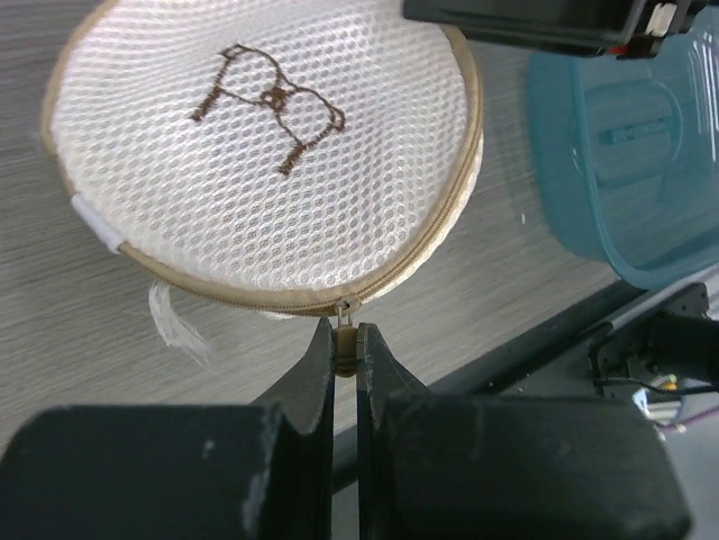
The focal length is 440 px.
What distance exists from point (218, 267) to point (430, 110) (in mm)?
98

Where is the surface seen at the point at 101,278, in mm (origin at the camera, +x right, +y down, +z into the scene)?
(-144, 3, 244)

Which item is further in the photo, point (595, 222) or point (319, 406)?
point (595, 222)

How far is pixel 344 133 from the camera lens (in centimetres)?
16.5

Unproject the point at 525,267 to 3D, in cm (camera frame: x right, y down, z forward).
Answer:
(14.5, -0.5, 38.7)

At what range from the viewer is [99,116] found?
6.06 inches

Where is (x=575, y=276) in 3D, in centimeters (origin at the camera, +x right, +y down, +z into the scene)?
(20.5, 0.4, 41.8)

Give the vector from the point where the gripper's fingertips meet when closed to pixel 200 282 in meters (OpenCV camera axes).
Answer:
(-0.050, -0.015, -0.002)

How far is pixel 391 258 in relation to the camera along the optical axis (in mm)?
152

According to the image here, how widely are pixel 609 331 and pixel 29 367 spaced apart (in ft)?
1.560

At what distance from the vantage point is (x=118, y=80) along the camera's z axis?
0.518 ft

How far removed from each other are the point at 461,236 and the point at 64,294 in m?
0.271

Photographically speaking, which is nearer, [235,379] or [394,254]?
[394,254]

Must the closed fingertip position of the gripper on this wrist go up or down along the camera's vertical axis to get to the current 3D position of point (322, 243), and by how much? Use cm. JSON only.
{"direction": "up", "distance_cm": 2.8}

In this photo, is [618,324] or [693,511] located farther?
[693,511]

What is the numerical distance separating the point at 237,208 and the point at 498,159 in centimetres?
27.5

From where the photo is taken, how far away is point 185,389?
26.7cm

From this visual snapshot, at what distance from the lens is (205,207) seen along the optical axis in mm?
153

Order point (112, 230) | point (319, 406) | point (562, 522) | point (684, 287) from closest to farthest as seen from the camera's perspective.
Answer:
1. point (562, 522)
2. point (319, 406)
3. point (112, 230)
4. point (684, 287)

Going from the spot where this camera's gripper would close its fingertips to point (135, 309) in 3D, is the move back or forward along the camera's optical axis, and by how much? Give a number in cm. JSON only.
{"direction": "forward", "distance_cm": 10.3}

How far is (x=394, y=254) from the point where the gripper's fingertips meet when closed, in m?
0.029

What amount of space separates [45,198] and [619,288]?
1.610 feet

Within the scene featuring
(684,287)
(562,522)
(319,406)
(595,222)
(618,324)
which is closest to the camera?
(562,522)

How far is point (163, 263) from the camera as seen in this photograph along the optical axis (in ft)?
0.486

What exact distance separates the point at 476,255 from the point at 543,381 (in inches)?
5.58

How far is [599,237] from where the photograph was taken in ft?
1.035

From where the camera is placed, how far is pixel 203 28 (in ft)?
0.550
